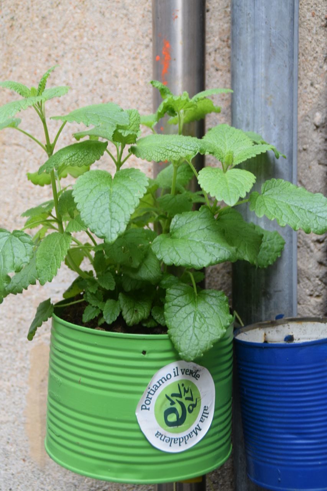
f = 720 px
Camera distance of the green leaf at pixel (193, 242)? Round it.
Around 58 cm.

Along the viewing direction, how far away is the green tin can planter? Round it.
Around 59 cm.

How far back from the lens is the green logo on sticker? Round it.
Around 60 cm.

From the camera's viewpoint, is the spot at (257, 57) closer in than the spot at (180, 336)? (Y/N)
N.

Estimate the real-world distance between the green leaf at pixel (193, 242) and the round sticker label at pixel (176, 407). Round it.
Around 14 cm.

